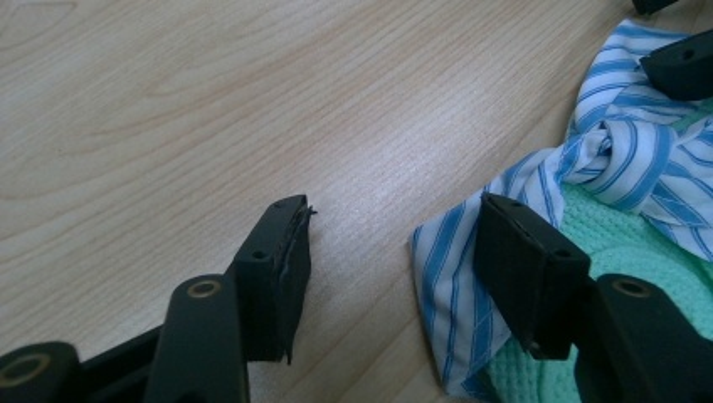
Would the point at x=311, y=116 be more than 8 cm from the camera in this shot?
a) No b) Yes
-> b)
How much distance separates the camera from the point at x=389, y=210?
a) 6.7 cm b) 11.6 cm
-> b)
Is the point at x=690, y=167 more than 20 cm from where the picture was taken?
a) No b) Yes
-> a)
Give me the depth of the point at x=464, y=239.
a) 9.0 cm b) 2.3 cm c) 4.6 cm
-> a)
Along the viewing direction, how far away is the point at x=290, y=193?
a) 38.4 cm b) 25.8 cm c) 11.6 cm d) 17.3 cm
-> c)
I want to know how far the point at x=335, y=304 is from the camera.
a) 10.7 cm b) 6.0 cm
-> a)
